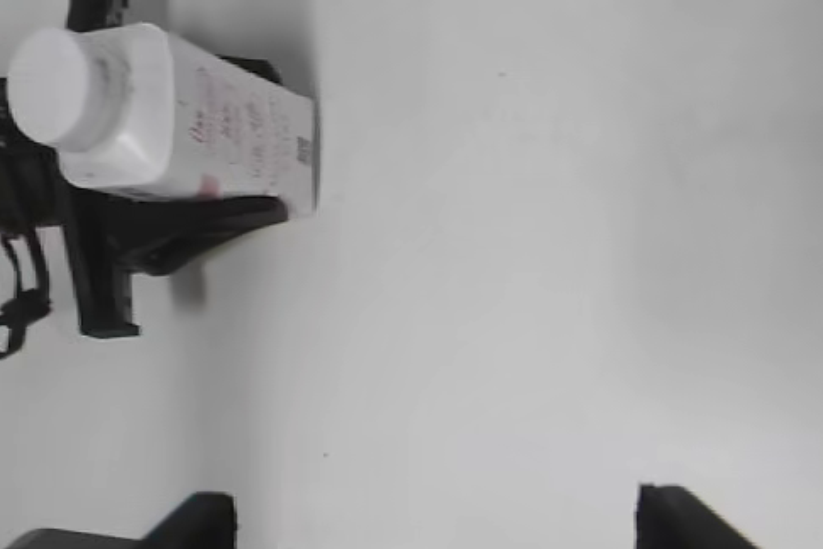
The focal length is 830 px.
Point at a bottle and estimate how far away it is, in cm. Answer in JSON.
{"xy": [171, 121], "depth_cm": 30.4}
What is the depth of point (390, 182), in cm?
37.5
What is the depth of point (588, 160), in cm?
33.9
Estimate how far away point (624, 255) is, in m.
0.336
